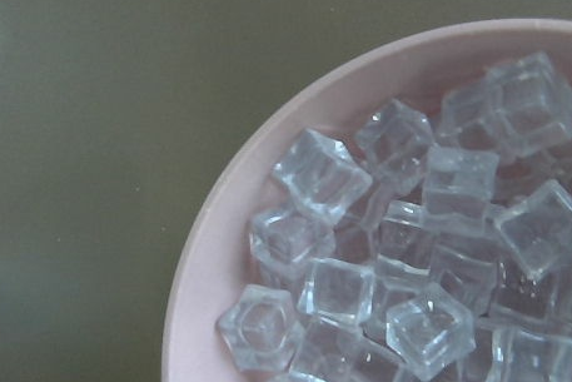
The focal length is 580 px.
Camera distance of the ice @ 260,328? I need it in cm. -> 21.4 cm
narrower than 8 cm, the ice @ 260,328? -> Yes
